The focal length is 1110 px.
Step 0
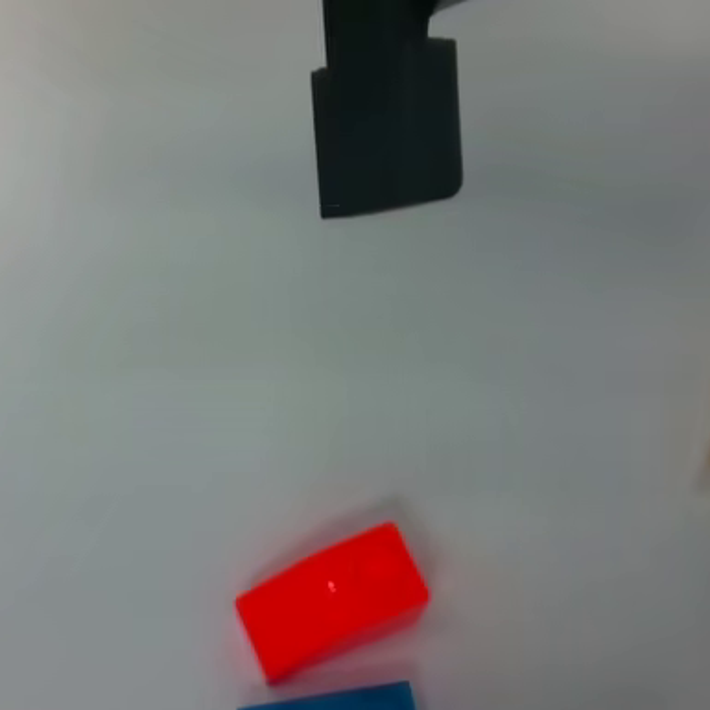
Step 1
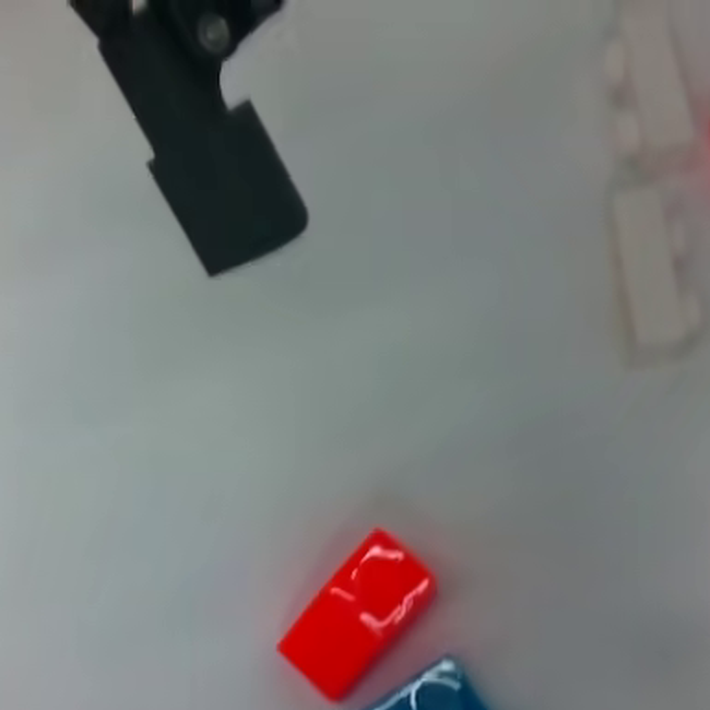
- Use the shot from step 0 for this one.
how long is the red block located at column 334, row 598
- About 3.2 centimeters
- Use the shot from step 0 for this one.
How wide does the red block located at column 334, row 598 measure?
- About 1.8 centimeters
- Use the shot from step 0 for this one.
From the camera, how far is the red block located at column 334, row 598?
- About 19.2 centimeters
